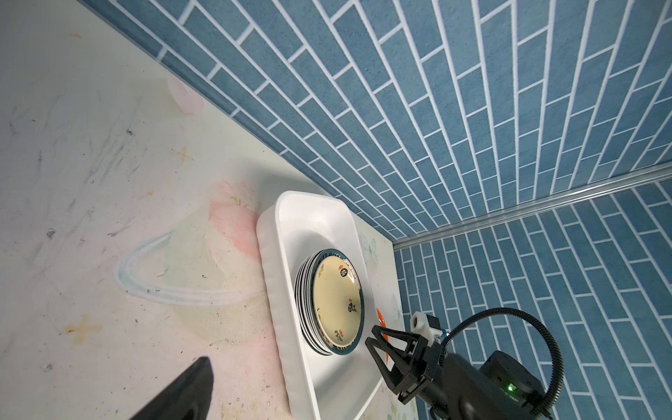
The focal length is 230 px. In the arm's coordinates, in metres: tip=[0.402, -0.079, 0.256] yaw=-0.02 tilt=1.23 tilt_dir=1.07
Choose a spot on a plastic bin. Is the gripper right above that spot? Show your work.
Plastic bin: pixel (291, 226)
Spot straight below the gripper: (114, 373)
Gap right in the image ≈ 0.196 m
Gap up in the image ≈ 0.235 m
Image right, in the arm's axes = (cos(yaw), sin(yaw)) = (cos(-0.02), sin(-0.02)) = (1.000, -0.020)
Image up, in the arm's axes = (-sin(yaw), cos(yaw)) = (0.020, 1.000)
Move = gap right × image right + gap up × image up = 0.196 × (1.000, -0.020) + 0.235 × (0.020, 1.000) = (0.201, 0.231) m
Target = tip + move = (0.402, -0.079) + (0.201, 0.231) = (0.603, 0.152) m
Length of the move = √(0.201² + 0.231²) = 0.306 m
Lined up (within 0.02 m)? 0.306 ≥ 0.02, so no
